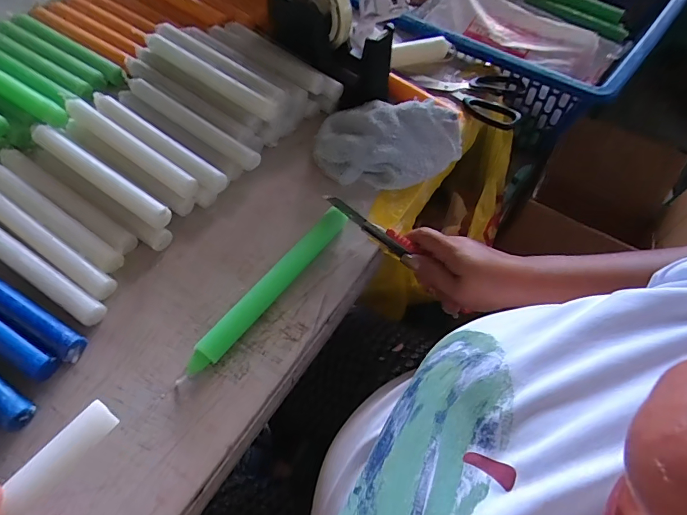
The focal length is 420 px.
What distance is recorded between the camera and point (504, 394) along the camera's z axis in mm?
237

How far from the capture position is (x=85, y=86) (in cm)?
51.7

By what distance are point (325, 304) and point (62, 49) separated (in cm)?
49.3

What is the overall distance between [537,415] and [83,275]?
385 mm

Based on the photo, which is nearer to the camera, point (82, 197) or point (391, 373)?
point (82, 197)

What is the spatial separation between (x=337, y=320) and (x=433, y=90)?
13.83 inches

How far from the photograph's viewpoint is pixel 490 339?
0.274 m

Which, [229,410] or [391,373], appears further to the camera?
[391,373]

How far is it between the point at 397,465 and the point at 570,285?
23.3cm

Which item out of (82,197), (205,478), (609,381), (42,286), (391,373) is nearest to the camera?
(609,381)

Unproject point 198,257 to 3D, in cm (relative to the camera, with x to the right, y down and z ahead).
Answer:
(-14.4, 0.0, 42.0)

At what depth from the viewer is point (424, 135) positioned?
49.1 centimetres

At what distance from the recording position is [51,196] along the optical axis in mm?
432

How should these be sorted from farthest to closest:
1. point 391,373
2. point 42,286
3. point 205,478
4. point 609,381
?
point 391,373 → point 42,286 → point 205,478 → point 609,381

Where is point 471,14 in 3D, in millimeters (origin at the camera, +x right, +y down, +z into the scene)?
(218, -413, 718)

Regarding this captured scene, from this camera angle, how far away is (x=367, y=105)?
1.626 ft

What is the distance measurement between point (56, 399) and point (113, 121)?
29.2 cm

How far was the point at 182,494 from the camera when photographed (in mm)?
322

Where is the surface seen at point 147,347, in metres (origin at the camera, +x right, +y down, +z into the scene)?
(-0.171, 0.079, 0.369)

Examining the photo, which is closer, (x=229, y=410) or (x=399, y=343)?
(x=229, y=410)

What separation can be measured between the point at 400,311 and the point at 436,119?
29.6cm

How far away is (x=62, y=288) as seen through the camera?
0.376 metres

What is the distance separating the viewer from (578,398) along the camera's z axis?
0.216 meters
